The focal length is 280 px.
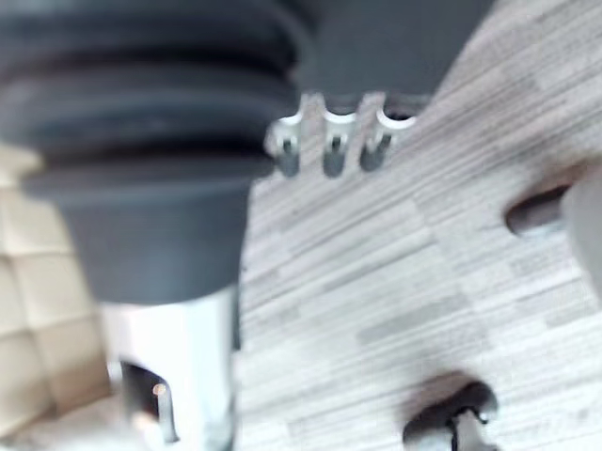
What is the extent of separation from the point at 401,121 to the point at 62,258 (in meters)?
0.94

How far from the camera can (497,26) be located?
1.438 feet

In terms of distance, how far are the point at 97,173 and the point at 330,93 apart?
60mm

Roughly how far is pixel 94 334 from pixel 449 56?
0.94 m

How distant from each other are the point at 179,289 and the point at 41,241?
916 millimetres

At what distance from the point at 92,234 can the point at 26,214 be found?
949 mm

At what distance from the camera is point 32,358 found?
615 millimetres

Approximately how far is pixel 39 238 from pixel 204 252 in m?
0.93

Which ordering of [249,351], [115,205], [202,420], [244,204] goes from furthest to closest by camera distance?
[249,351], [202,420], [244,204], [115,205]

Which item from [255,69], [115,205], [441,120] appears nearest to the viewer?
[255,69]

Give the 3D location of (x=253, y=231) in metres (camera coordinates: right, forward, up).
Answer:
(-0.082, 0.580, 0.010)

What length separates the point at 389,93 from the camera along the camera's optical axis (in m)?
0.08

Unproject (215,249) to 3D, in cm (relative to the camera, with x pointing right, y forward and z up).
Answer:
(-2.7, 9.9, -0.5)

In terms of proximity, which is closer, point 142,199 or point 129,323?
point 142,199

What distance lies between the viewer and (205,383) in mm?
126

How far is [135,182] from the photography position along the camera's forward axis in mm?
58

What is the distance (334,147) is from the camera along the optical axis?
0.15m

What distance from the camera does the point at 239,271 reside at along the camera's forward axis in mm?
116

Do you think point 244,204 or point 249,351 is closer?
point 244,204

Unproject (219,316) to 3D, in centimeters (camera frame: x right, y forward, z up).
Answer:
(-3.0, 11.6, -3.3)

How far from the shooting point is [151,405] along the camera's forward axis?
0.12 m

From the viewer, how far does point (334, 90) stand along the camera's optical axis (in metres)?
0.08

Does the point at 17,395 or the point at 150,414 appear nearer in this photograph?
the point at 150,414
